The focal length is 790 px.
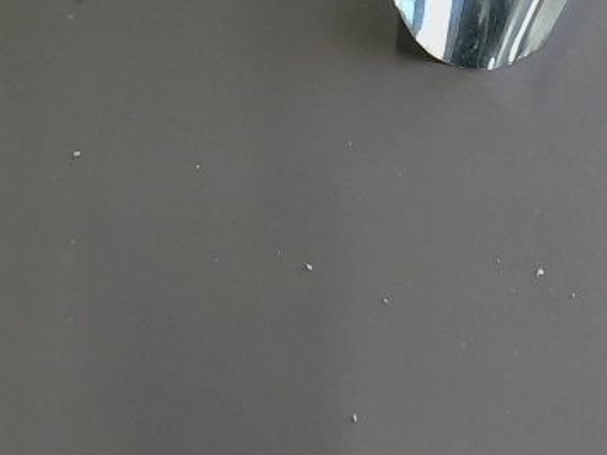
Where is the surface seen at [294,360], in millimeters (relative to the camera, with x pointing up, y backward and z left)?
(-59, -354, 4)

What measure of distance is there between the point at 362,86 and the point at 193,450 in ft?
0.588

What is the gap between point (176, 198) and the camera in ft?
1.200

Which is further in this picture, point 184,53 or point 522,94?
point 184,53

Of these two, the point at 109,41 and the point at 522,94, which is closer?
the point at 522,94

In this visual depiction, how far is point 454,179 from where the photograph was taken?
34.9 centimetres

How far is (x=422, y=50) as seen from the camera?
35.5 centimetres

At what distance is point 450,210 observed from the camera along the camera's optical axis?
349 millimetres

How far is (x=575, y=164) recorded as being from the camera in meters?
0.342

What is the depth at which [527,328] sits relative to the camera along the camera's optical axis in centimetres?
34.1

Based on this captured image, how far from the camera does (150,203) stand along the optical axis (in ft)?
1.205

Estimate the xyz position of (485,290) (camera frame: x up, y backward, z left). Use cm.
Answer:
(-2.8, -34.4, -8.1)

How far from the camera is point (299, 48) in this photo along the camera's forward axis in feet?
1.189

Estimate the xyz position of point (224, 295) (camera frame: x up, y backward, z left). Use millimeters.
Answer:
(-30, -360, 35)

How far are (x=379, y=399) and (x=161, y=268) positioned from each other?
11.4 cm

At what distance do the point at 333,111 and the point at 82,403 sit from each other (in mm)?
172

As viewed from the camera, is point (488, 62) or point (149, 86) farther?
point (149, 86)

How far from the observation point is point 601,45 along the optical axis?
0.344m

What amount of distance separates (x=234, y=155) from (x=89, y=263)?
0.081 metres

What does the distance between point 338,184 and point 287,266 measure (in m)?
0.043

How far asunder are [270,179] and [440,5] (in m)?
0.108
